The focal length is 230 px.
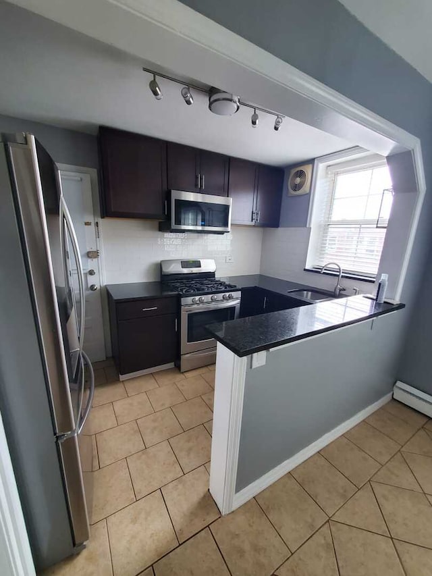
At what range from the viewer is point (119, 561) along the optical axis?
1.07 metres

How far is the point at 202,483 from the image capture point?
1417mm

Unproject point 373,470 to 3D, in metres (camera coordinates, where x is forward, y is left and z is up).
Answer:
(1.54, -1.06, -1.23)

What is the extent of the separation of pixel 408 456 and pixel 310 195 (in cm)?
262

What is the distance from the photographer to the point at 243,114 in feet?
5.56

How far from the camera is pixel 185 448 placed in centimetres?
165

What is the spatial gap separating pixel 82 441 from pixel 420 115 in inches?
107

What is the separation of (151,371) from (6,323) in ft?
6.16

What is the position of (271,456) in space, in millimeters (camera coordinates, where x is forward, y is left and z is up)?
(1375, -334, -1009)

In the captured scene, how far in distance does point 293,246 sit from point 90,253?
2.47 meters

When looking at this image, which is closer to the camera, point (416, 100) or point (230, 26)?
point (230, 26)

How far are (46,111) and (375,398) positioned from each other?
3631mm

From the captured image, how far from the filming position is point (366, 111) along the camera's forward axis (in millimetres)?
1150

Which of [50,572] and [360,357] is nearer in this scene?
[50,572]

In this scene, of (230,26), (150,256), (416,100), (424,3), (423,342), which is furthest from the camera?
(150,256)

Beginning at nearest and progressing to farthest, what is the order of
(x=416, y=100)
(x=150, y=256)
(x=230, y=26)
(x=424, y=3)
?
(x=230, y=26) < (x=424, y=3) < (x=416, y=100) < (x=150, y=256)

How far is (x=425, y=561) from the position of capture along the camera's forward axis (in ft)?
3.64

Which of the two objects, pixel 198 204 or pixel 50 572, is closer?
pixel 50 572

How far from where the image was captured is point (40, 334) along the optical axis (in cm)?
82

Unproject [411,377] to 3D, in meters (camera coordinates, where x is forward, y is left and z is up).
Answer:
(2.14, -1.82, -0.84)

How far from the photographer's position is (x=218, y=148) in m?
2.44

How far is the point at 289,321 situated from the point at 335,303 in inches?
25.5

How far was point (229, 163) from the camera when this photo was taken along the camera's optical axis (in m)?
2.68
